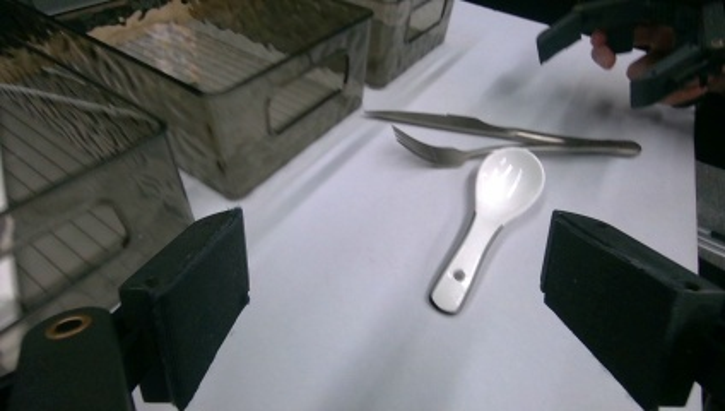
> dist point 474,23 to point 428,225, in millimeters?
My estimate is 347 millimeters.
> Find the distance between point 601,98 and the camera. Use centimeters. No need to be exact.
Maybe 36 centimeters.
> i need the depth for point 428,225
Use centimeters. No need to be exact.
24 centimeters.
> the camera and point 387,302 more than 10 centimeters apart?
yes
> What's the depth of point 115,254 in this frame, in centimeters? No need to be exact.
Looks like 17 centimeters.
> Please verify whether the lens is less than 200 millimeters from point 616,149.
no
